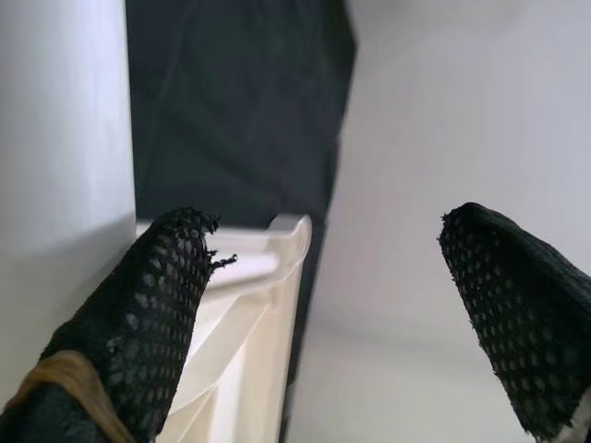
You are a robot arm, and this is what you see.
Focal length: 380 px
The spot at pixel (55, 161) sits 67 mm from the camera.
The distance between the lens and the spot at pixel (203, 221) is 88 mm.
The camera sees the spot at pixel (81, 293) at a depth of 71 mm.
Of the spot at pixel (42, 154) and the spot at pixel (452, 257), the one in front from the camera's view is the spot at pixel (42, 154).
The spot at pixel (95, 257) lies at roughly 72 mm from the camera.
The camera sees the spot at pixel (70, 161) at a depth of 68 mm.
